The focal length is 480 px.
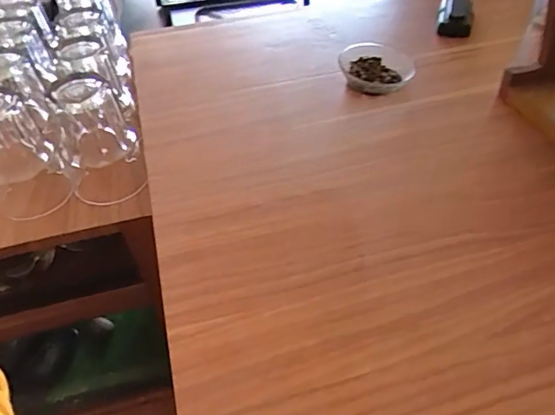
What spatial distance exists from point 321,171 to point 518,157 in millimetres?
223

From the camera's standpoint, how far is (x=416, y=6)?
77.2 centimetres

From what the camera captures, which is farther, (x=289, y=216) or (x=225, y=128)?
(x=225, y=128)

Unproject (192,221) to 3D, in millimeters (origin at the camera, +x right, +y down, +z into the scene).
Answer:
(-87, 14, 497)

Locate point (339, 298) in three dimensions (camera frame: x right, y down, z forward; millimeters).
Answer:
(54, 80, 424)

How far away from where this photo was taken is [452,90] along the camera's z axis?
629 millimetres

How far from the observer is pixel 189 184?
0.534 meters

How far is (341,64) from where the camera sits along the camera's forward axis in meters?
0.662

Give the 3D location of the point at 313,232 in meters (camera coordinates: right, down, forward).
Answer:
(0.036, 0.025, 0.481)

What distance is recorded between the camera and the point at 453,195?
19.88 inches

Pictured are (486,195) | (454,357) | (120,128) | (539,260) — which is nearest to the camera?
(454,357)

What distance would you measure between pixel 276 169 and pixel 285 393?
0.837 ft

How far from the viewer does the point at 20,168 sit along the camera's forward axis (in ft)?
1.799

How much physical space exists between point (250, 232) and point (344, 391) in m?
0.182

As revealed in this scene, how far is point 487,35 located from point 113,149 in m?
0.530

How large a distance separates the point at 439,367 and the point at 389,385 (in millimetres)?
43

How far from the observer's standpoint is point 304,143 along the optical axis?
22.58 inches

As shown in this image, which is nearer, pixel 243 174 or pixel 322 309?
pixel 322 309

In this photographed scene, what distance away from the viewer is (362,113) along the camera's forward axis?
607mm

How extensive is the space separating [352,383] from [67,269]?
1.589 ft

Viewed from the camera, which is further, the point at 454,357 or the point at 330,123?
the point at 330,123

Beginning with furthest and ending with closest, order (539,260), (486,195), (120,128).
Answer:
(120,128)
(486,195)
(539,260)

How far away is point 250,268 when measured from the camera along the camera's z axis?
45.5cm
